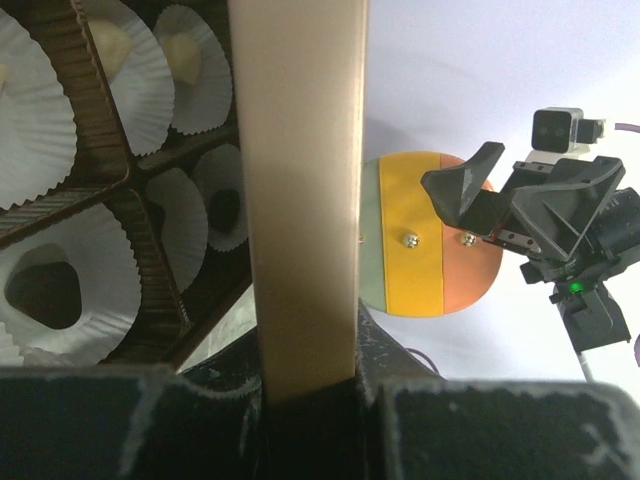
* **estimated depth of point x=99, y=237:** 23.8cm.
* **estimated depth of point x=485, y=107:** 74.2cm.
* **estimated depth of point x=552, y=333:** 78.0cm.
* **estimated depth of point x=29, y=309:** 20.7cm.
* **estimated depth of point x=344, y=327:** 6.5cm.
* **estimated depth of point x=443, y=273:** 57.4cm.
